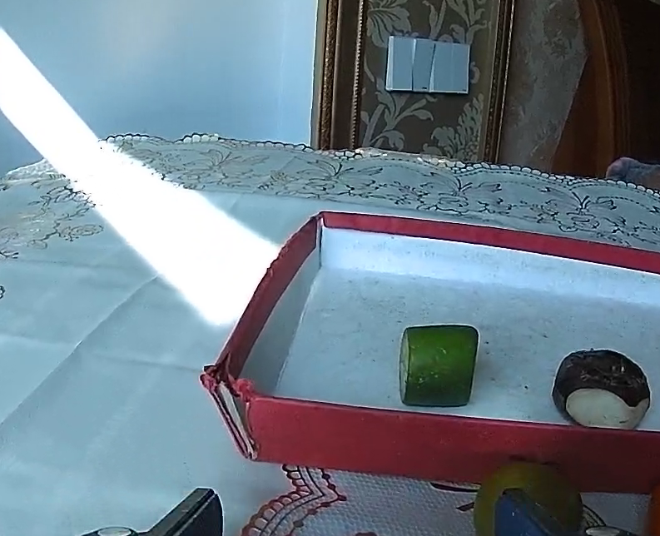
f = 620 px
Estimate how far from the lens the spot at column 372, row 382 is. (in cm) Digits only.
26.1
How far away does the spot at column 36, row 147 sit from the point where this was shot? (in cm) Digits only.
78.5
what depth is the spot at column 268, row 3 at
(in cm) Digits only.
85.9
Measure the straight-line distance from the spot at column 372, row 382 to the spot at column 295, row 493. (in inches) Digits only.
3.0
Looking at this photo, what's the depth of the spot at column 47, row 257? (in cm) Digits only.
37.5
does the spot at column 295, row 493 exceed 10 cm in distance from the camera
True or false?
True
